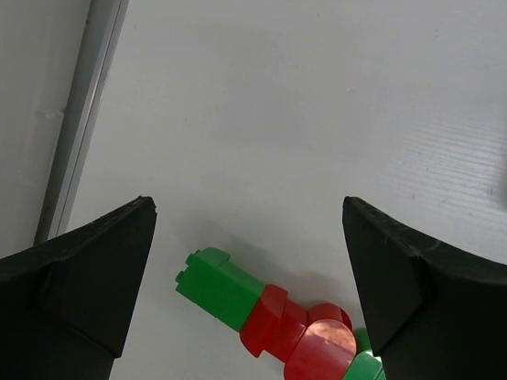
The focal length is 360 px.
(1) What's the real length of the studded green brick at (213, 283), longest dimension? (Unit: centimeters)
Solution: about 6.1 centimeters
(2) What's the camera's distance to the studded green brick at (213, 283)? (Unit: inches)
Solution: about 10.4 inches
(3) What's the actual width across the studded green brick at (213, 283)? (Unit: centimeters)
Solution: about 3.9 centimeters
